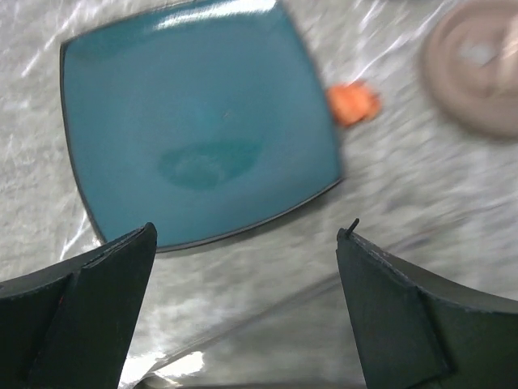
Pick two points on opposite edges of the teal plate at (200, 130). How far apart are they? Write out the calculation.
True span ~ 18.6 cm
Edges: (70, 159), (320, 84)
Span in pixels = sqrt((320 - 70)**2 + (159 - 84)**2) = 261 px
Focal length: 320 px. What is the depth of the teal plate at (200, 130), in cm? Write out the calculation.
Depth = focal length * true span / span in pixels = 320 * 18.6 / 261 = 22.8 cm
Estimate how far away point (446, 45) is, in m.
0.24
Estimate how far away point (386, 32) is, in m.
0.26
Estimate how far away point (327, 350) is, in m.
0.21
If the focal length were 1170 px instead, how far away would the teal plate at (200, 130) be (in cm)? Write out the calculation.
Depth = focal length * true span / span in pixels = 1170 * 18.6 / 261 = 83.4 cm
